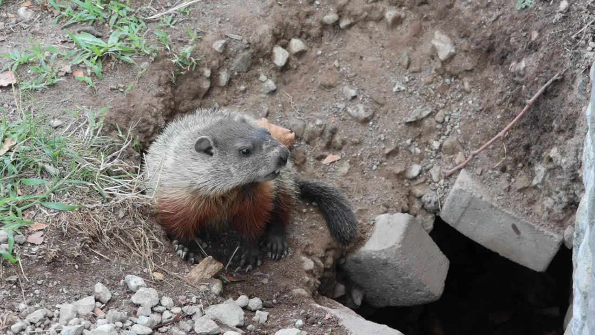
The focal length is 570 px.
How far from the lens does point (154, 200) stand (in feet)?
14.2

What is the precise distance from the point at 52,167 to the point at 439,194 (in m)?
3.18

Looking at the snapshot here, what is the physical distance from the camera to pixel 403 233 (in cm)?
460

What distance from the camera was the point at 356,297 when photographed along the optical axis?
16.3 feet

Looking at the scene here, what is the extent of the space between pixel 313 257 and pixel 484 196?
153 cm

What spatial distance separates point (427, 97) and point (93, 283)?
11.0ft

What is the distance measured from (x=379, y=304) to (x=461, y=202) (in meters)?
1.14

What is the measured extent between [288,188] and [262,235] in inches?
17.7

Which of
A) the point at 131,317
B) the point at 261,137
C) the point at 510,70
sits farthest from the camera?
the point at 510,70

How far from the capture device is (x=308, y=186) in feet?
16.1

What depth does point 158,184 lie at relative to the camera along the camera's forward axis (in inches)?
174

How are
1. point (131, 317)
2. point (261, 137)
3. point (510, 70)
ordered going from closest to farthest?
1. point (131, 317)
2. point (261, 137)
3. point (510, 70)

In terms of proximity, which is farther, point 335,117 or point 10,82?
point 335,117

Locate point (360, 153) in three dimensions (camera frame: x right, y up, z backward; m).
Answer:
(0.58, 0.13, -5.23)

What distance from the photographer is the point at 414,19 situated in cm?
546

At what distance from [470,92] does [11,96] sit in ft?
12.7

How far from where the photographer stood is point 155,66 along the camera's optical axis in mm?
4883

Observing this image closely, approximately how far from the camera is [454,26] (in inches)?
208

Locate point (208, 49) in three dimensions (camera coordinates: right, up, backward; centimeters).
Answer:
(-80, 106, -508)

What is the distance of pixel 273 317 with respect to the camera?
3783 mm

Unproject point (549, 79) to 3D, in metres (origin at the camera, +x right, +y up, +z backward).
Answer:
(2.01, 0.70, -4.53)

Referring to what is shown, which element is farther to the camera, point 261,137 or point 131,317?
point 261,137

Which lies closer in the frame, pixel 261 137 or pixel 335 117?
pixel 261 137
